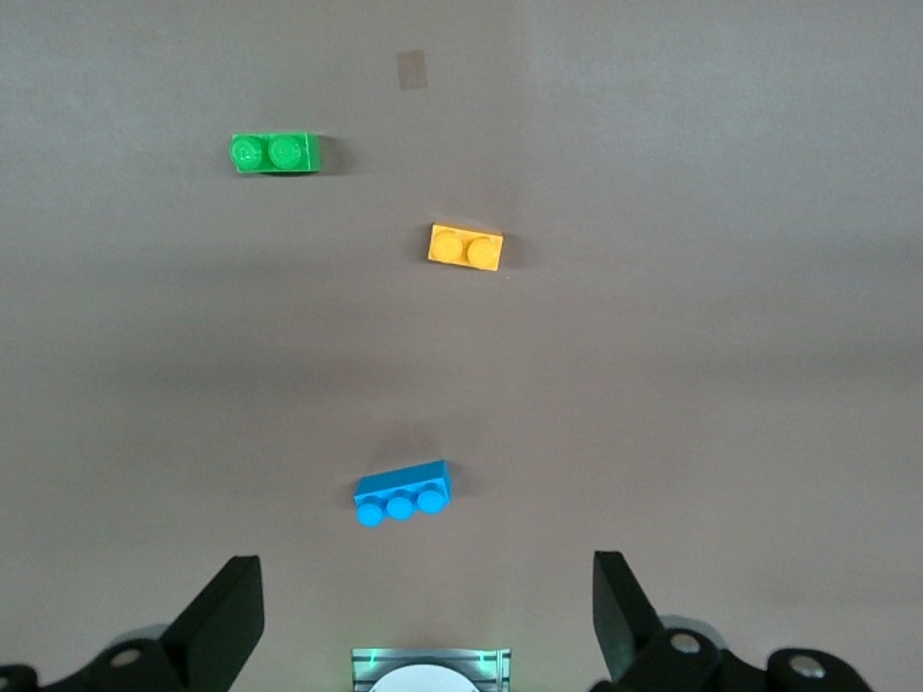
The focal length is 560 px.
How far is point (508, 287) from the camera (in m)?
0.542
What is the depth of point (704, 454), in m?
0.599
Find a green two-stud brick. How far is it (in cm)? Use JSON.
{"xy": [267, 152], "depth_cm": 45.8}
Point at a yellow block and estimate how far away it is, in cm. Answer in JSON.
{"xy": [453, 245], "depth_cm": 48.4}
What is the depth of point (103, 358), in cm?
56.1
